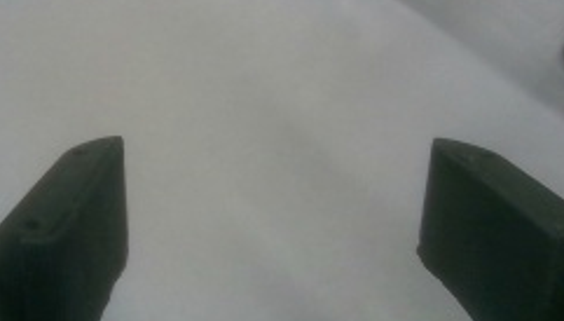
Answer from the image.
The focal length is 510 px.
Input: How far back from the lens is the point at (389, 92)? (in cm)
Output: Around 21.3 centimeters.
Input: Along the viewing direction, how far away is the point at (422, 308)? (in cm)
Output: Estimated at 18.3 centimeters.
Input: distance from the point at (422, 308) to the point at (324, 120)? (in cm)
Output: roughly 7.8 centimeters
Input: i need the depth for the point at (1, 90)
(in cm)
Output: The depth is 22.0 centimeters.
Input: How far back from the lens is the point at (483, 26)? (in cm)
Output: Its depth is about 22.3 centimeters.
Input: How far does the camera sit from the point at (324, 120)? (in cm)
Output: Around 20.9 centimeters.
